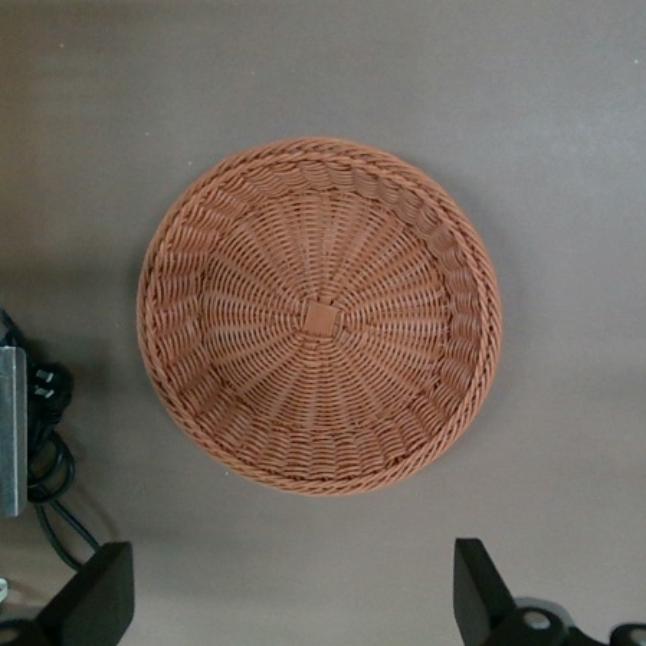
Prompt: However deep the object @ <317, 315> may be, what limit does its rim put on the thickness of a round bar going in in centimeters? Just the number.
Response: 27.3

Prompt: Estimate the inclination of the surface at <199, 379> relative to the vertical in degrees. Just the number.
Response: 37

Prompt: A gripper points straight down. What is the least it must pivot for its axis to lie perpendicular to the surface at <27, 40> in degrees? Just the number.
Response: 0

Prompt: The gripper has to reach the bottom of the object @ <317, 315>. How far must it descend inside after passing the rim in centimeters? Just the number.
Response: 4.4

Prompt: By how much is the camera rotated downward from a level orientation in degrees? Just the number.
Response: 74

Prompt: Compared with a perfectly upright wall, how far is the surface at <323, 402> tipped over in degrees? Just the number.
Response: 85

